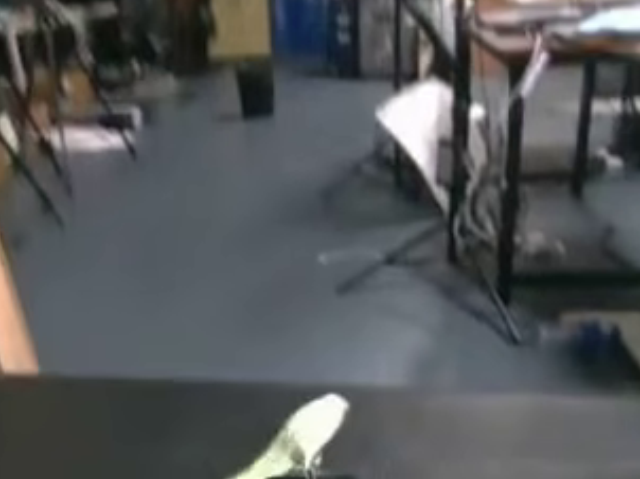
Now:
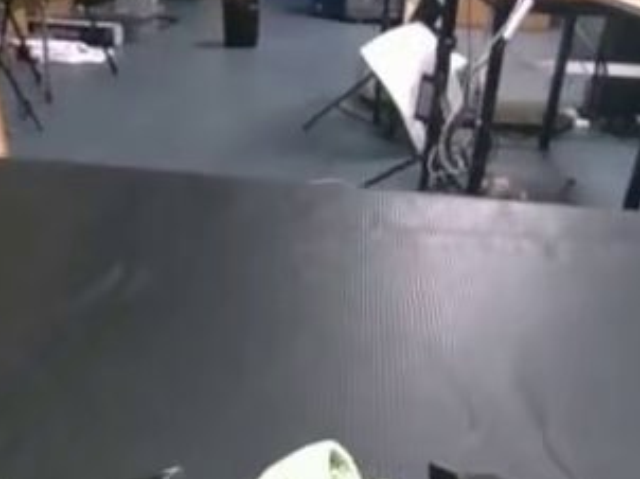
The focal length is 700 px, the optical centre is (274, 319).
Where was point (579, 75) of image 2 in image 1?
[606, 113]
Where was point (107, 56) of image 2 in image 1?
[125, 141]
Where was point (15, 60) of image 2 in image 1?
[36, 156]
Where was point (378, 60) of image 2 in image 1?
[395, 124]
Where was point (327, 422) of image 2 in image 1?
out of view
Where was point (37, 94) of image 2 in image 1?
[58, 187]
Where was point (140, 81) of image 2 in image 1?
[160, 162]
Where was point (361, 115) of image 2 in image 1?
[383, 178]
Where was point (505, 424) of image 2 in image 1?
out of view
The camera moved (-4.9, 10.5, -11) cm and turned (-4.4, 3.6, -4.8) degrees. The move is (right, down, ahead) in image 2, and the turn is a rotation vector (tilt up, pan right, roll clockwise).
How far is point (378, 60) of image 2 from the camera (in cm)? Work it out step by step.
In image 1: (395, 124)
Lens distortion: small
Corrected for the turn = (395, 124) rotated by (4.4, -3.6, 4.8) degrees = (371, 76)
Disparity in y = 76 - 60 = 16 px
Pixels from centre = 76 - 319 = -243 px
Depth = (focal length * move down - pixels from centre * move ahead) / disparity = (700 * 10.5 - (-243) * (-11)) / 16 = (7350 - 2673) / 16 = 4677 / 16 = 292.3 cm
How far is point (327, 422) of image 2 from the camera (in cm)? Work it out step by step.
In image 1: out of view, so can't triangulate
Depth ≈ 28.1 cm
